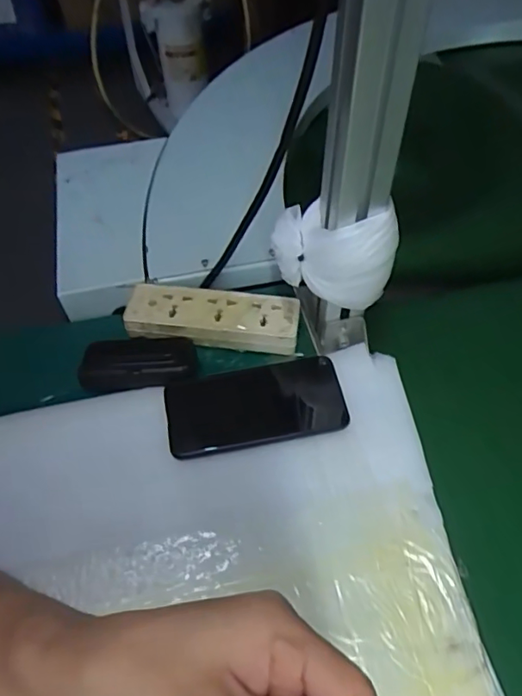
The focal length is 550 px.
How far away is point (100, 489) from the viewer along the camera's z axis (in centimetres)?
46.2

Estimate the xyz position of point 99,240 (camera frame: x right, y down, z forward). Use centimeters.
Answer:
(-20.9, -13.9, 71.2)

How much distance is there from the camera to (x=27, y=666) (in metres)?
0.220

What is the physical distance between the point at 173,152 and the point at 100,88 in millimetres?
1778

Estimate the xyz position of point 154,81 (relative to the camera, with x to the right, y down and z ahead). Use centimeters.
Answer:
(-48.0, -120.3, 247.6)

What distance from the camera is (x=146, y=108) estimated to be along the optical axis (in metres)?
2.247

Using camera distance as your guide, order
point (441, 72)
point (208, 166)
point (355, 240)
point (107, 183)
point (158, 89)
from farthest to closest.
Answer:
point (158, 89) > point (441, 72) > point (208, 166) > point (107, 183) > point (355, 240)

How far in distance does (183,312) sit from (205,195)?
317 millimetres

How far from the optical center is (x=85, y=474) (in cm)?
46.8

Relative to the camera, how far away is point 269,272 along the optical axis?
60.0 centimetres

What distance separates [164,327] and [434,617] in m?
0.337

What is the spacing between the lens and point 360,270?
42.7 centimetres

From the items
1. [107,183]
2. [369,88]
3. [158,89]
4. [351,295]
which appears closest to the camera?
[369,88]

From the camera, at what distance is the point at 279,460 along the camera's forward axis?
18.42 inches

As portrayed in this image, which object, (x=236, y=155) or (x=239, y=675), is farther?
(x=236, y=155)

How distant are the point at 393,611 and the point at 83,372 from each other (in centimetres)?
33.0

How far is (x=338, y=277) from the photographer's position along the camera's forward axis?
17.09 inches

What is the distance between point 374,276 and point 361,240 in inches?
1.57

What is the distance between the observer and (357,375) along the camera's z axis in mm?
502

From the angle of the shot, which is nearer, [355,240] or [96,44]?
[355,240]

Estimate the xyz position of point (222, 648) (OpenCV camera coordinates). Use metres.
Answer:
(-0.014, 0.108, 0.198)

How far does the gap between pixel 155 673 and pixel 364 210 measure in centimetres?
32.8

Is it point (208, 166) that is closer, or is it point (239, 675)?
point (239, 675)
